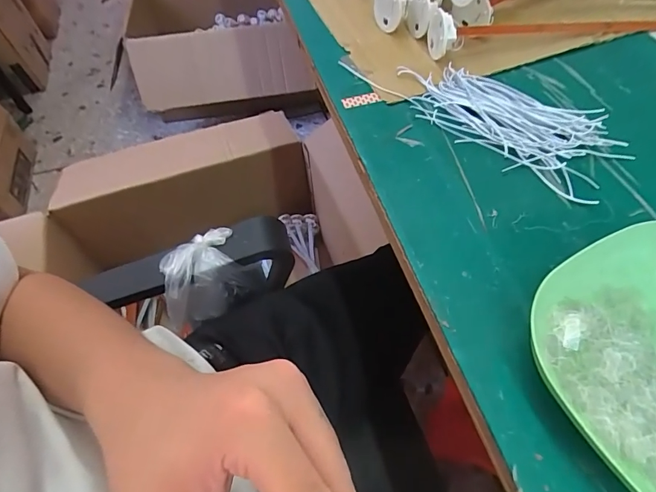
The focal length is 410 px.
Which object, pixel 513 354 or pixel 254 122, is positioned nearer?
pixel 513 354

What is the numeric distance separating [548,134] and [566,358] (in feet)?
0.552

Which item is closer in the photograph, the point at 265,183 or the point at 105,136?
the point at 265,183

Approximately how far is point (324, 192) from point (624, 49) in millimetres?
731

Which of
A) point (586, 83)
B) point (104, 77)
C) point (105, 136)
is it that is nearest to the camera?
point (586, 83)

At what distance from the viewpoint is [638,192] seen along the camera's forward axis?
0.271 metres

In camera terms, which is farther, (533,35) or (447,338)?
(533,35)

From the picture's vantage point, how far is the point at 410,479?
46.1cm

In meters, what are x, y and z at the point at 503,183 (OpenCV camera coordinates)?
(0.122, -0.044, 0.284)

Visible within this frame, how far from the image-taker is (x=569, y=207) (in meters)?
0.269

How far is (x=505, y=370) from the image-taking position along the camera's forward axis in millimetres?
212

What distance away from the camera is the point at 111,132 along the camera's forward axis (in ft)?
5.355

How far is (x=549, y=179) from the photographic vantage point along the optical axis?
0.277 meters

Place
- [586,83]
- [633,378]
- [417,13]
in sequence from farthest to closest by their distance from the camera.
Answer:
1. [417,13]
2. [586,83]
3. [633,378]

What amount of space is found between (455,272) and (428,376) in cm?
78.4

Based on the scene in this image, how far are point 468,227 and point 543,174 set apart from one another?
0.223 ft

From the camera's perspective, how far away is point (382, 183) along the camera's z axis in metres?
0.292

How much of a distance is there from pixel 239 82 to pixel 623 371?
4.515ft

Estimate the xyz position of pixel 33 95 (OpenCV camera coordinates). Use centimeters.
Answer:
(-127.9, -65.6, 184.3)

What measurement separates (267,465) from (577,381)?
0.154 metres

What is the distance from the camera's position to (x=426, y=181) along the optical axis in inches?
11.39

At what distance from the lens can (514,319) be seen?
22.7cm

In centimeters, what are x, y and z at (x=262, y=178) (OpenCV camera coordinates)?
(-16.2, -16.6, 103.0)
